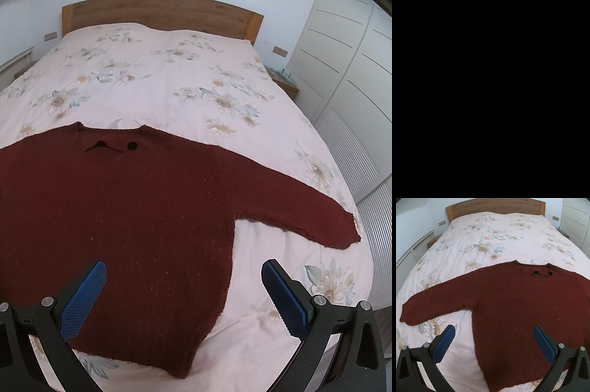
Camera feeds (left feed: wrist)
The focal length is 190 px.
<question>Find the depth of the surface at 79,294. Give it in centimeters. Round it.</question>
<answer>7 cm.</answer>
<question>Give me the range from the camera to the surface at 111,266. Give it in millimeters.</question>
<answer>237 mm.</answer>
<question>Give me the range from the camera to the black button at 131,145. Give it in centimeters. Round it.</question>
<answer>36 cm.</answer>
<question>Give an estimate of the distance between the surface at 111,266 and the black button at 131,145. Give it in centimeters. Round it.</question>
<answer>24 cm.</answer>
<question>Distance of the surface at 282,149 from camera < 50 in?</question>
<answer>Yes.</answer>
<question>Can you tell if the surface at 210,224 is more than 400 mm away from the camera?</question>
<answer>No.</answer>
